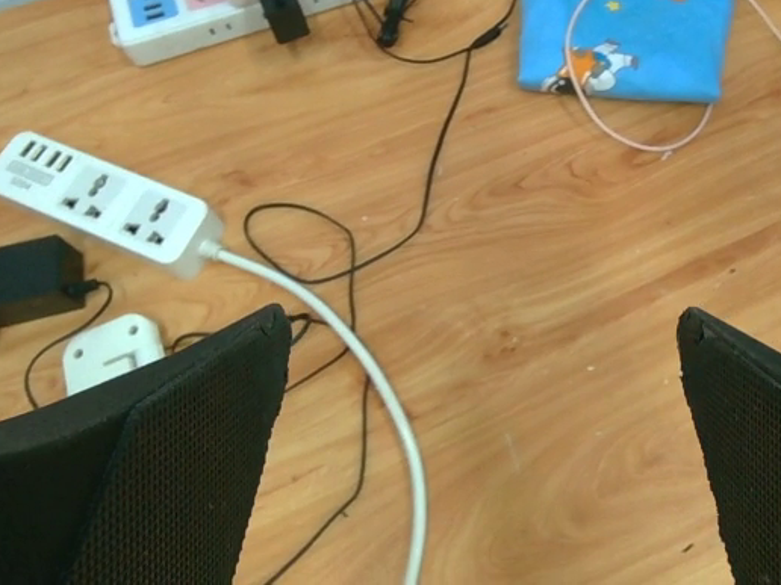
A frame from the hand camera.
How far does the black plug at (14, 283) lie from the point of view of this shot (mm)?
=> 405 mm
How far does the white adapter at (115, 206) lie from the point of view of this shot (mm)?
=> 428 mm
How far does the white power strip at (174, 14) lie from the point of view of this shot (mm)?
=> 498 mm
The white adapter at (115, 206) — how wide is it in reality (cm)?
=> 5 cm
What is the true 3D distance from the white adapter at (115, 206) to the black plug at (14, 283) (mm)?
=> 75 mm
